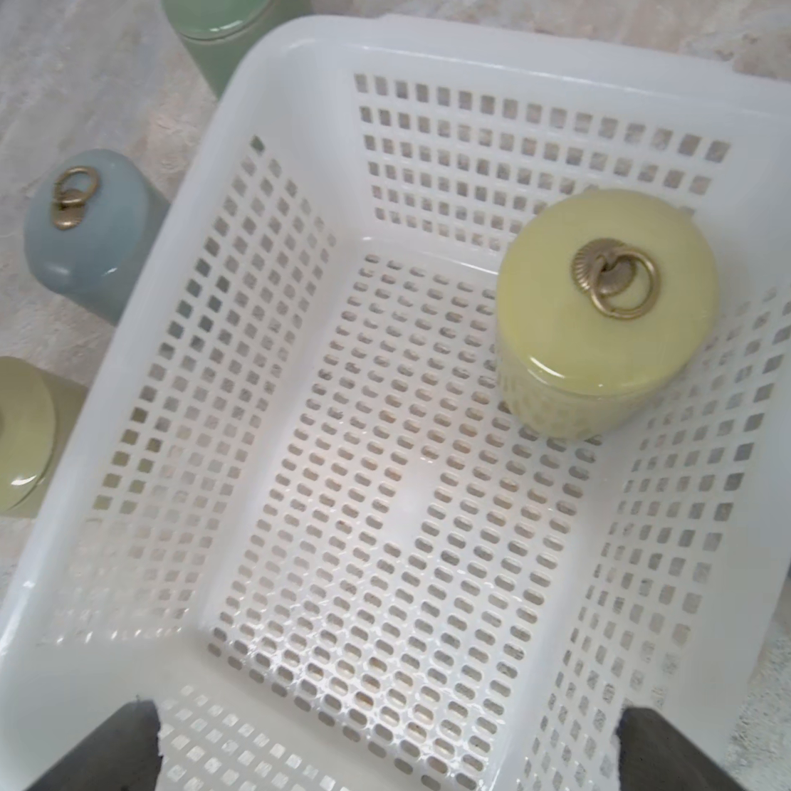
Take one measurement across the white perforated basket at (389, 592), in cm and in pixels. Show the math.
Real size ≈ 27.2 cm
Edge pixels: (109, 350), (786, 567)
Size in the image = √((786 - 109)² + (567 - 350)²) = 711 px
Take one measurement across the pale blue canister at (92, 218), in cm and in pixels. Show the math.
Real size ≈ 7.9 cm
Edge pixels: (59, 293), (122, 155)
Size in the image = √((122 - 59)² + (293 - 155)²) = 152 px
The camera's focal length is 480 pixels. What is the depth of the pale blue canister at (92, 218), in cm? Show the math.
Distance = focal length · real size / size in the image = 480 · 7.9 / 152 = 24.9 cm
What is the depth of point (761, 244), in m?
0.18
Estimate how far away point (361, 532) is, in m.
0.29
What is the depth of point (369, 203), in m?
0.29
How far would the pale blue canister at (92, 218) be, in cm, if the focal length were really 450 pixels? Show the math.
Distance = focal length · real size / size in the image = 450 · 7.9 / 152 = 23.4 cm
